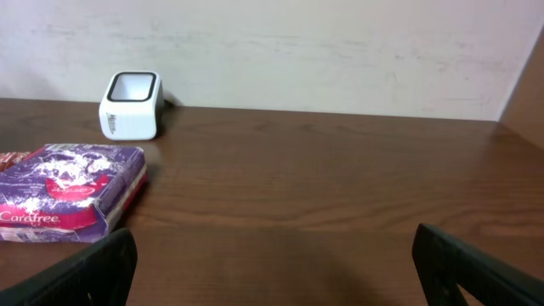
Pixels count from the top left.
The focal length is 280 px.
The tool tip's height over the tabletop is 6 inches.
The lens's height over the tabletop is 10 inches.
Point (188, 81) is 2 inches above the tabletop.
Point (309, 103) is 1 inch above the tabletop.
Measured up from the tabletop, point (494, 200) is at 0 inches.
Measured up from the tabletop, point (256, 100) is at 1 inch.
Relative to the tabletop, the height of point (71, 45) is 5 inches.
